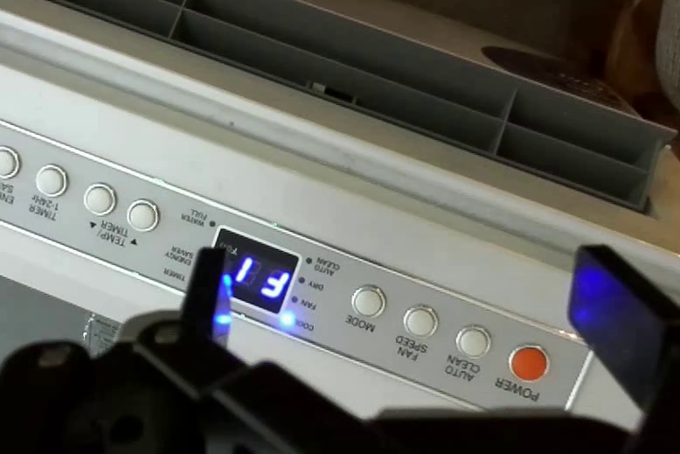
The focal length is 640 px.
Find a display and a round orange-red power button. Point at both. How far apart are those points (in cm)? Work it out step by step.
Display: pixel (255, 276), depth ≈ 30.5 cm
Round orange-red power button: pixel (529, 363), depth ≈ 29.4 cm
Offset across the image ≈ 13.2 cm
Depth offset = 30.5 - 29.4 = 1.1 cm
Distance = sqrt(offset across the image^2 + depth offset^2) = sqrt(13.2^2 + 1.1^2) = 13.2 cm
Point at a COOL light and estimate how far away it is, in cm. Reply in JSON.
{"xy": [287, 317], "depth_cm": 30.6}
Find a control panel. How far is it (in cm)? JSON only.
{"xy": [333, 312], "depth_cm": 30.3}
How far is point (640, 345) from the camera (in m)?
0.131
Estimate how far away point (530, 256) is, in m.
0.292
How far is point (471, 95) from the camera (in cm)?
35.3
